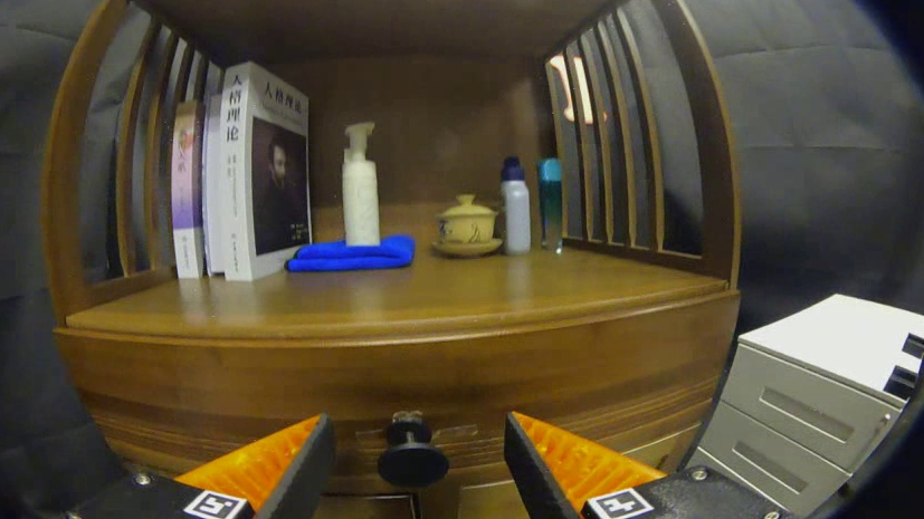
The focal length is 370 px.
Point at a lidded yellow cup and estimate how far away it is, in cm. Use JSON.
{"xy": [466, 226], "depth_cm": 41.8}
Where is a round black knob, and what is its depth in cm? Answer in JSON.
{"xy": [411, 457], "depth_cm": 15.1}
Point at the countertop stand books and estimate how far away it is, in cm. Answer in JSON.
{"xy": [251, 174], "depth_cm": 33.7}
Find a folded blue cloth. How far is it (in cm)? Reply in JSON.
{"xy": [351, 253], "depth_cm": 38.2}
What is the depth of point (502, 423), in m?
0.199
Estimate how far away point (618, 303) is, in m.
0.208
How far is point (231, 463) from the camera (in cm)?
9.6
